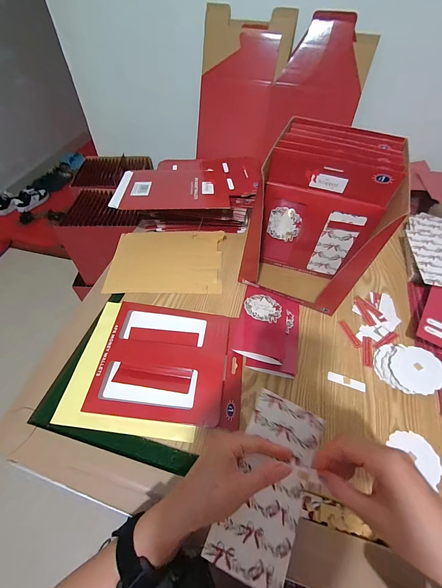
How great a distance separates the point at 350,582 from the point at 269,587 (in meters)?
0.108

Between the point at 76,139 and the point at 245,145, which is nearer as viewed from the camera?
the point at 245,145

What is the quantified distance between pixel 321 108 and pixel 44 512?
1465 mm

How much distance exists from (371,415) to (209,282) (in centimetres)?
35.7

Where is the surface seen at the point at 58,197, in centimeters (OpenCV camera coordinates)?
(-89.2, -52.8, 141.1)

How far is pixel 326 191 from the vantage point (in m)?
0.413

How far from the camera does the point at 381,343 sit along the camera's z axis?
46.2cm

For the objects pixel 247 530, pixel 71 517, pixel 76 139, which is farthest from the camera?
pixel 76 139

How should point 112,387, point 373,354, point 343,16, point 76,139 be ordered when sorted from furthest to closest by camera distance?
1. point 76,139
2. point 343,16
3. point 373,354
4. point 112,387

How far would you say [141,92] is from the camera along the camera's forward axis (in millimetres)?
955

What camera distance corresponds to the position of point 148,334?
45.3cm

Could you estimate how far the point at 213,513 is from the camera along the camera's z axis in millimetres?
235

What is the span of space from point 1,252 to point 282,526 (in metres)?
1.452

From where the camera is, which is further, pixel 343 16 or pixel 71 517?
pixel 71 517

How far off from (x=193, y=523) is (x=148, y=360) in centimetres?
24.0

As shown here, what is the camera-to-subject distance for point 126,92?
90.5 centimetres

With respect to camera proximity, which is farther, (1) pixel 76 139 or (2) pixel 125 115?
(1) pixel 76 139

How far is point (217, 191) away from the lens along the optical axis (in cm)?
57.9

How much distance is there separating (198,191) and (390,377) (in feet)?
1.664

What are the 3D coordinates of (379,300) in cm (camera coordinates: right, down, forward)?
(31.7, 1.3, 51.5)

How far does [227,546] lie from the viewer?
252mm

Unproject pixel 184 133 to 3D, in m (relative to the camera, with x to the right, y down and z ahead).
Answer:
(-0.165, -0.731, 1.173)

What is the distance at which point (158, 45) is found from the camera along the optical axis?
0.934m
